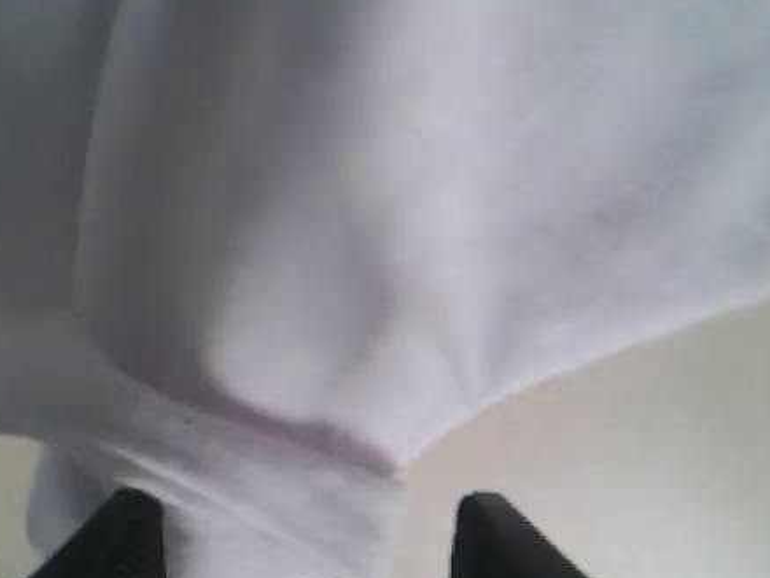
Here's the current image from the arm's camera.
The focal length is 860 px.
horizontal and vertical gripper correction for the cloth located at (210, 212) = 2cm to the left / 4cm up
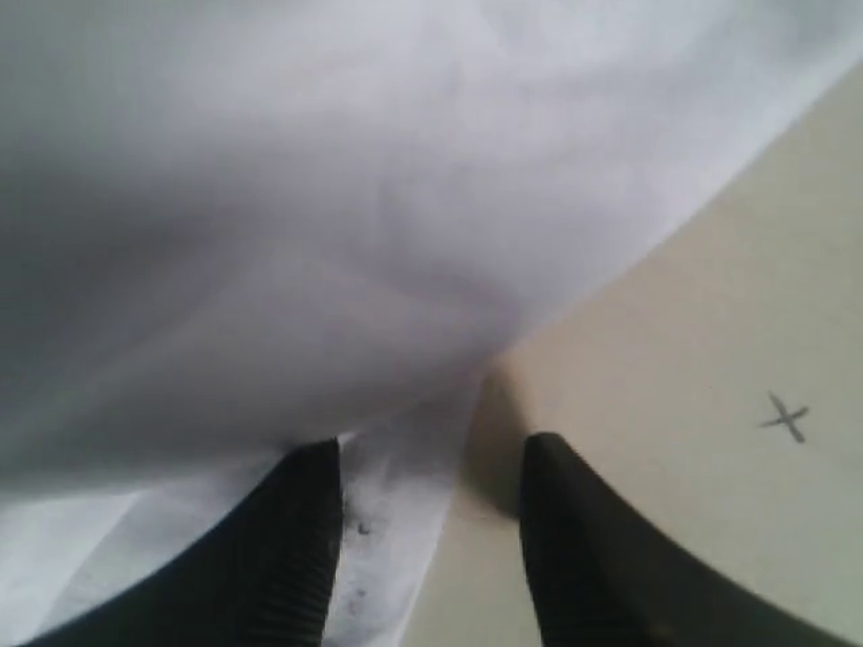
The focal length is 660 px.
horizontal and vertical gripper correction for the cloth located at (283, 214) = 3cm to the left / 5cm up
